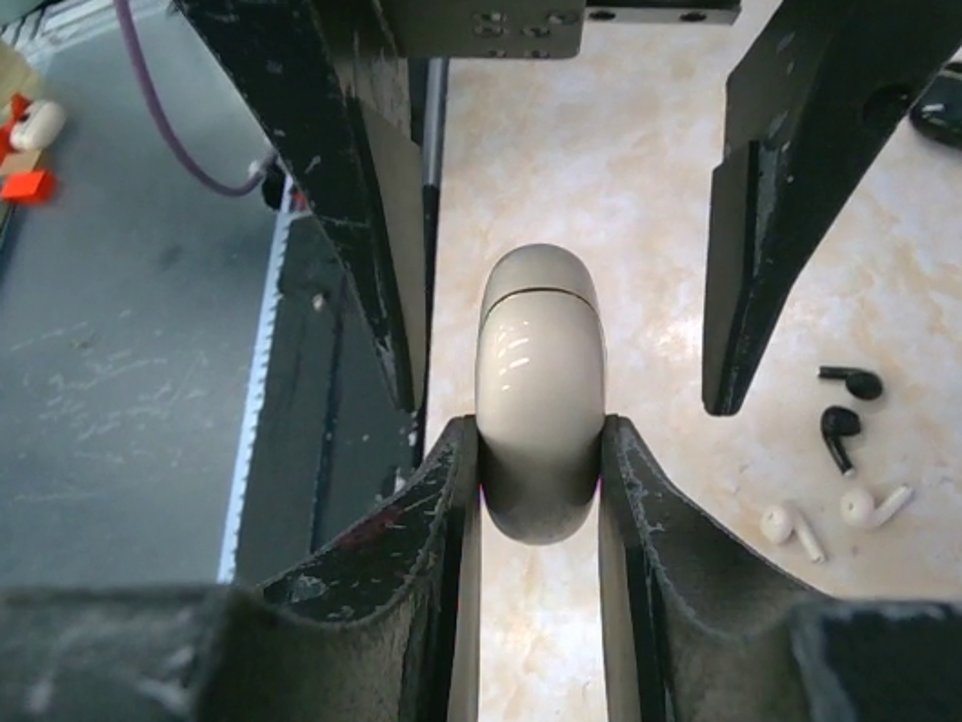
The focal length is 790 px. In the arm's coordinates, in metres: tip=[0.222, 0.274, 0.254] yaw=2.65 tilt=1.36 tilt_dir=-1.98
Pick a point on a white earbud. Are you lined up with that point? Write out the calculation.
White earbud: at (866, 517)
Where the gripper would land, going straight down: (548, 435)
Offset right in the picture ≈ 0.061 m
Offset up in the picture ≈ 0.035 m (measured parallel to the ground, though from here the point appears below the landing spot)
Picture right, in the arm's axes = (cos(yaw), sin(yaw)) = (cos(2.65), sin(2.65)) = (-0.882, 0.472)
Picture up, in the arm's axes = (-sin(yaw), cos(yaw)) = (-0.472, -0.882)
Move = offset right × picture right + offset up × picture up = 0.061 × (-0.882, 0.472) + 0.035 × (-0.472, -0.882) = (-0.070, -0.002) m
New position = tip + move = (0.222, 0.274) + (-0.070, -0.002) = (0.152, 0.272) m
Distance to move = √((-0.070)² + (-0.002)²) = 0.070 m
Lined up (within 0.02 m)? 0.070 ≥ 0.02, so no
